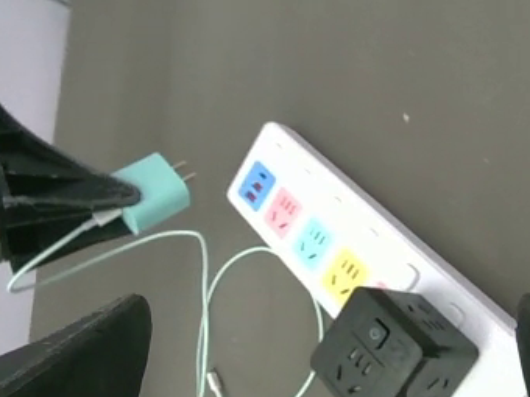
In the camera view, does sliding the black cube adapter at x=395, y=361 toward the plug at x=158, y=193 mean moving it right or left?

left

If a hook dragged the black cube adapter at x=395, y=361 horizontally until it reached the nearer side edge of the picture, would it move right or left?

right

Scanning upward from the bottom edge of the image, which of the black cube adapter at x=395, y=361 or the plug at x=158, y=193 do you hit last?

the plug

